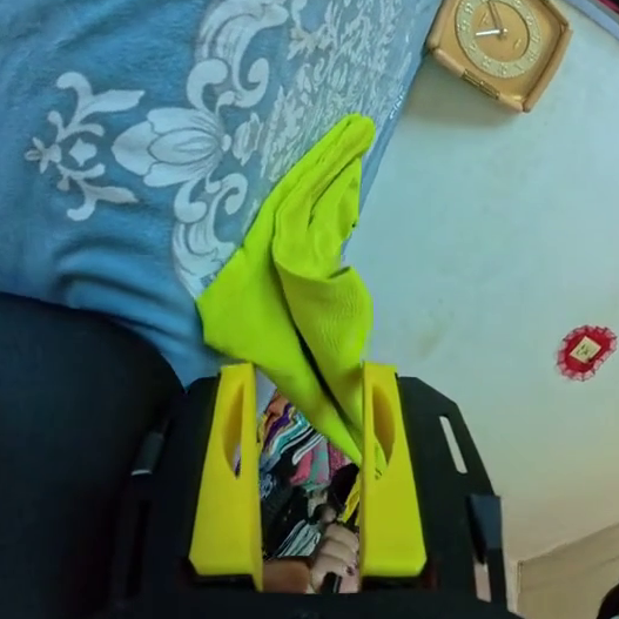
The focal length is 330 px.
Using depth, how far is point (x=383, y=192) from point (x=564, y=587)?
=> Around 4.23 metres
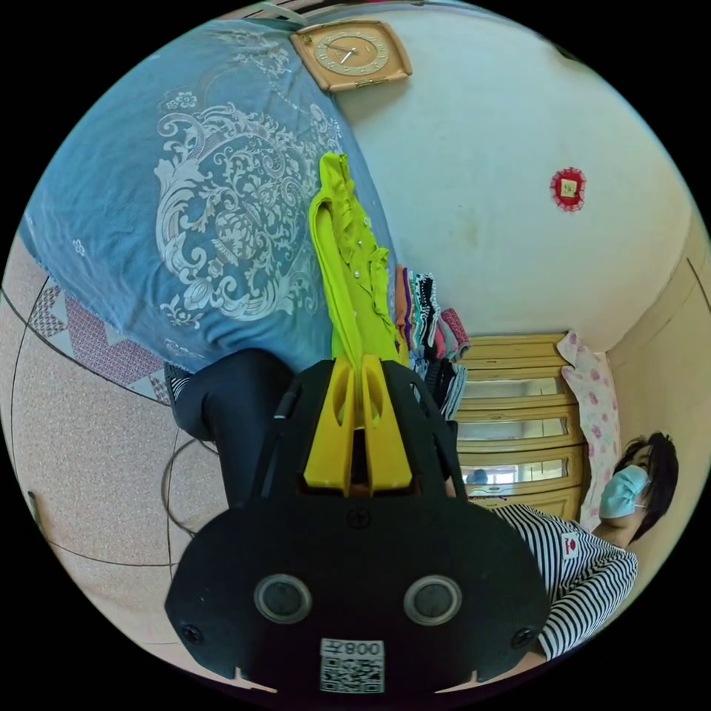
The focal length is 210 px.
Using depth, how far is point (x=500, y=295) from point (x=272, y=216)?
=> Around 2.22 metres
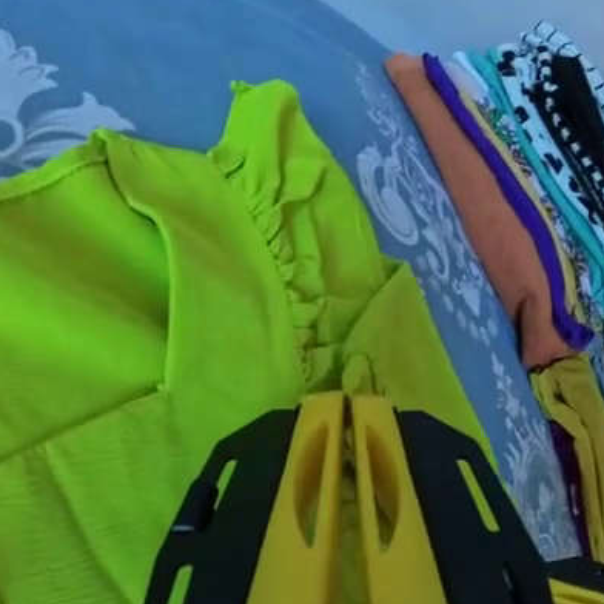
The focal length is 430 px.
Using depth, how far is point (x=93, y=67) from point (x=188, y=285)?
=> Around 0.20 metres
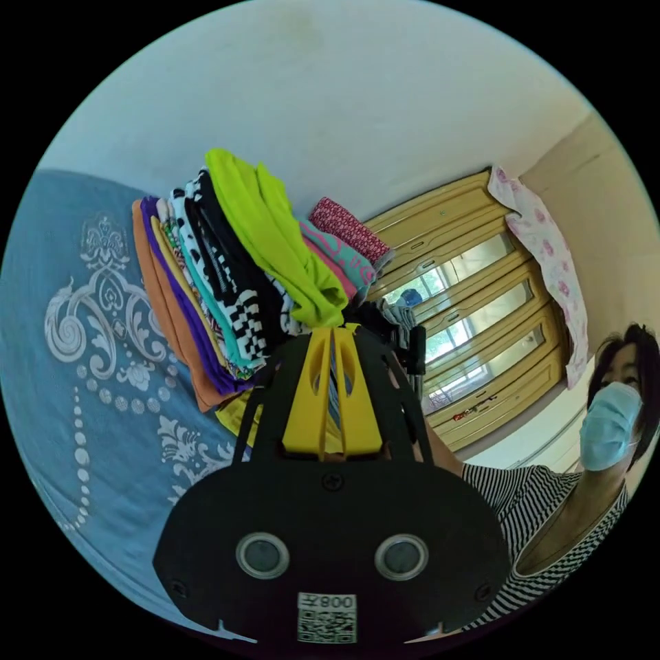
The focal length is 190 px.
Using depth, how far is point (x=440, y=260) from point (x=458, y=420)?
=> Around 1.53 metres
